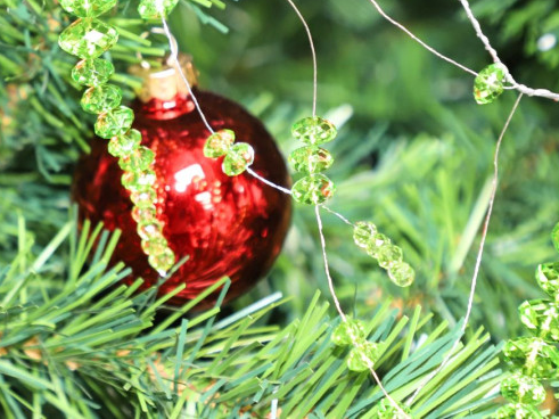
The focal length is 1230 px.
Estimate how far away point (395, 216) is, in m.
0.27
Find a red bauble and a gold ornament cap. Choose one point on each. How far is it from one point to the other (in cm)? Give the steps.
Red bauble: at (194, 197), depth ≈ 22.0 cm
Gold ornament cap: at (165, 77), depth ≈ 23.3 cm
Gap in the image plane ≈ 2.3 cm
Depth gap = 23.3 - 22.0 = 1.3 cm
Total distance = √(gap in the image plane² + depth gap²) = √(2.3² + 1.3²) = 2.6 cm
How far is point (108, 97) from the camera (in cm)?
21.0
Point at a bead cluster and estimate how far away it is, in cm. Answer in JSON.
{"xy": [97, 68], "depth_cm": 20.9}
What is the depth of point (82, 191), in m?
0.23
